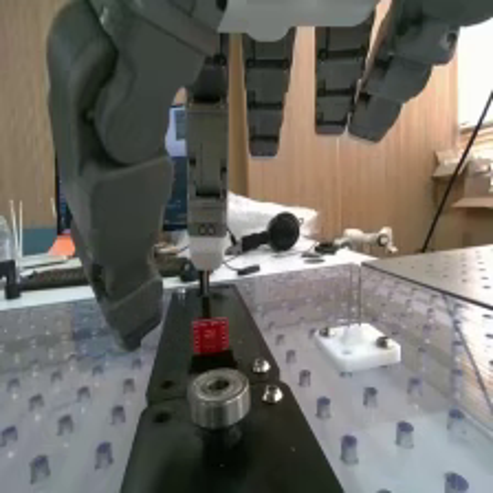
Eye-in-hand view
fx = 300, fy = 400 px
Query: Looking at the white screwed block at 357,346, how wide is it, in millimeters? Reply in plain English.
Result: The real-world width of the white screwed block at 357,346 is close to 26 millimeters.
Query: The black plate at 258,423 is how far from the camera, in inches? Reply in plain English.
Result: From where the picture was taken, the black plate at 258,423 is about 4.8 inches away.
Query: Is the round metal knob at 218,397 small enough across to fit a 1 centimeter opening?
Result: nope
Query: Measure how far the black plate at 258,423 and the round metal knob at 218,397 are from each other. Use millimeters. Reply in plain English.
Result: From the black plate at 258,423 to the round metal knob at 218,397 it is 23 millimeters.
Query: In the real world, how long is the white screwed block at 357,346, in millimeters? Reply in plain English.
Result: Lengthwise, the white screwed block at 357,346 comes in at around 43 millimeters.
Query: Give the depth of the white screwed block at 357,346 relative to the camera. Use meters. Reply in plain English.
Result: In camera coordinates, the white screwed block at 357,346 has a depth of 0.177 meters.
